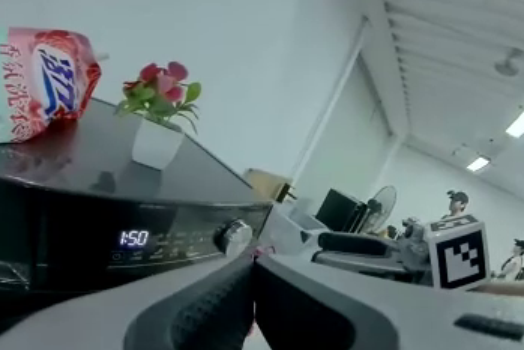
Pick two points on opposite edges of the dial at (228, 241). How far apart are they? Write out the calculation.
True size ≈ 6.2 cm
Edges: (219, 251), (246, 224)
Size in pixels = √((246 - 219)² + (251 - 224)²) = 38 px
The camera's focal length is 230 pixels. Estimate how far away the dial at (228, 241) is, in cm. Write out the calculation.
Depth = focal length · true size / size in pixels = 230 · 6.2 / 38 = 37.5 cm
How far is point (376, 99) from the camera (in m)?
3.273
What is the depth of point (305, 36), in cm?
148.1
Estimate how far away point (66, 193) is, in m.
0.177
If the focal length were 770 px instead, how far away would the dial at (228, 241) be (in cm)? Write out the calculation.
Depth = focal length · true size / size in pixels = 770 · 6.2 / 38 = 125.6 cm
